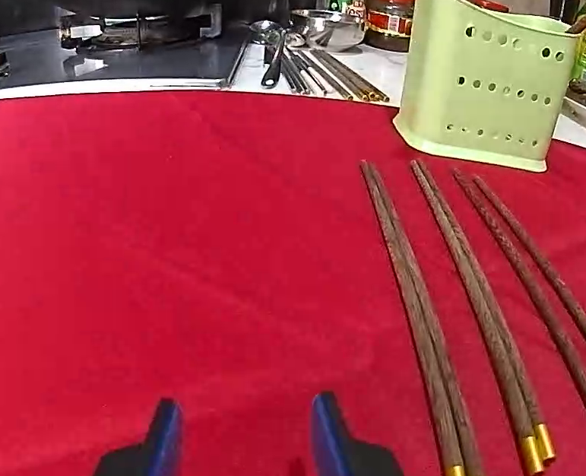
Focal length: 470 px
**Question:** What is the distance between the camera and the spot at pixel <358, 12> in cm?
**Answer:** 73.9 centimeters.

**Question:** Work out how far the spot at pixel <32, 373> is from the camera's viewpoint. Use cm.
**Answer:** 15.9 centimeters.

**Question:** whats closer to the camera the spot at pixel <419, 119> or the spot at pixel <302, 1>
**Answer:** The spot at pixel <419, 119>.

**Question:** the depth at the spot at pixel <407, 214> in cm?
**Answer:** 28.5 centimeters.

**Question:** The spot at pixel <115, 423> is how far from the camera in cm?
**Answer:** 14.7 centimeters.

